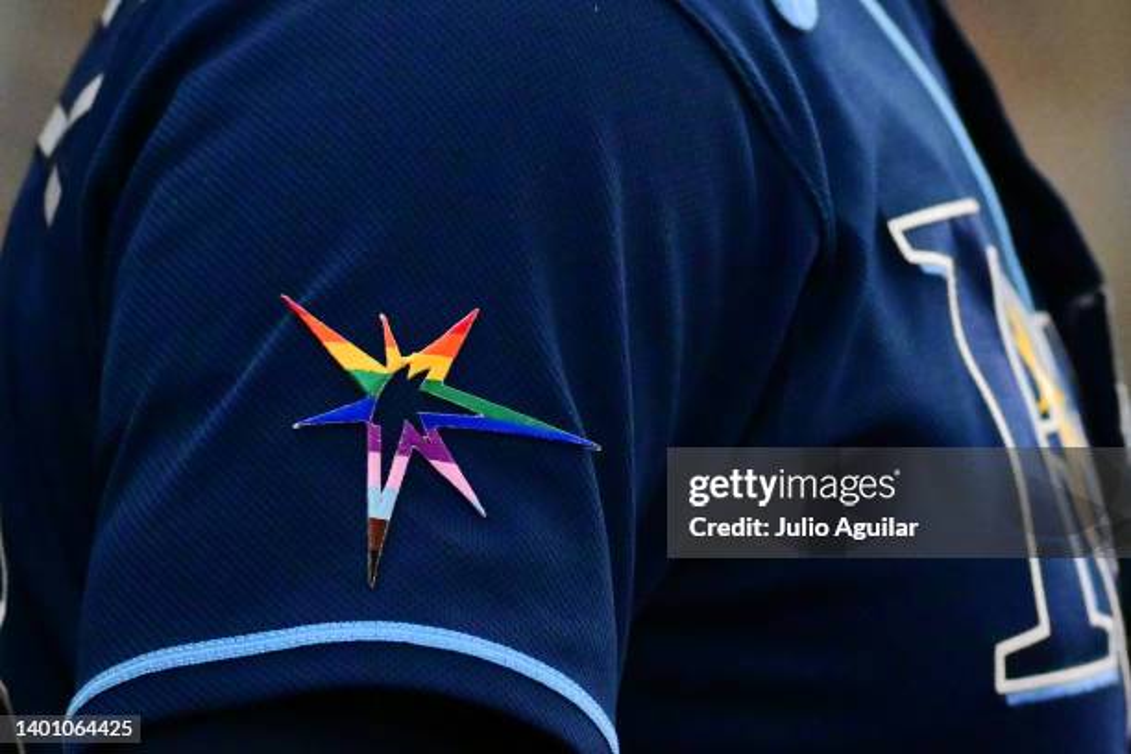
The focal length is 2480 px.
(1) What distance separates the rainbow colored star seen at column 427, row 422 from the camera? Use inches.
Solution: 29.7
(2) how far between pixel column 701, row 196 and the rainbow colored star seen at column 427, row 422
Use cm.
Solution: 13.8
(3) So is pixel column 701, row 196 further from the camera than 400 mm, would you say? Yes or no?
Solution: yes
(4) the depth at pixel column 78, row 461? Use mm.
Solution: 880
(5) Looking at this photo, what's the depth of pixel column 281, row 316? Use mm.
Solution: 753
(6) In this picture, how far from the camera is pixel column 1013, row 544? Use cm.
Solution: 96.6
